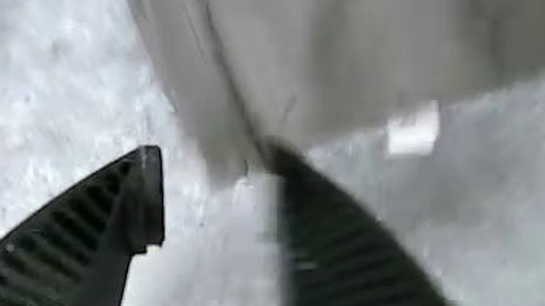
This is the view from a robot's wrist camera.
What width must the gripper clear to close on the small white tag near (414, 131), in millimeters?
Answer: approx. 18 mm
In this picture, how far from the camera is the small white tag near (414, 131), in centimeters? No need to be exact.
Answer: approx. 23 cm
